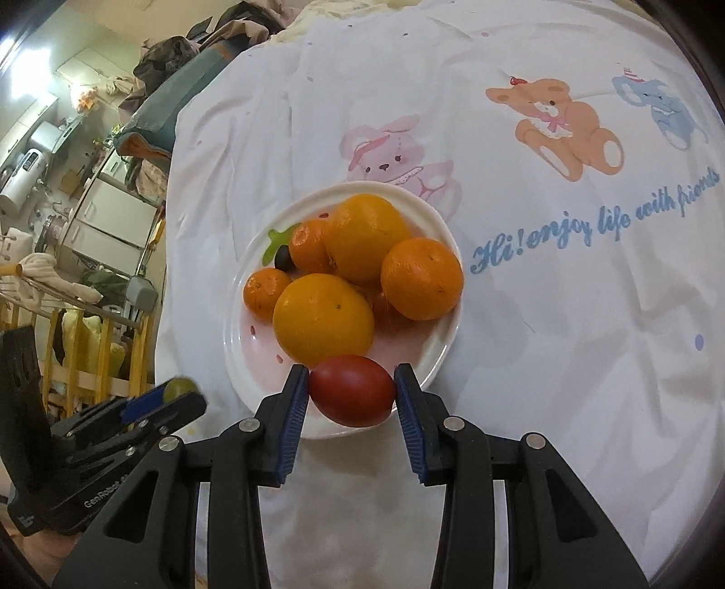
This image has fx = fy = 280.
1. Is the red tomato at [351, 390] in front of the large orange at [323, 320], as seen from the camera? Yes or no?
yes
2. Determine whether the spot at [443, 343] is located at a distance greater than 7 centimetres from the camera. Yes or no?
yes
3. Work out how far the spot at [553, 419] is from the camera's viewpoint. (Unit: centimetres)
The camera is 10.9 centimetres from the spot at [553, 419].
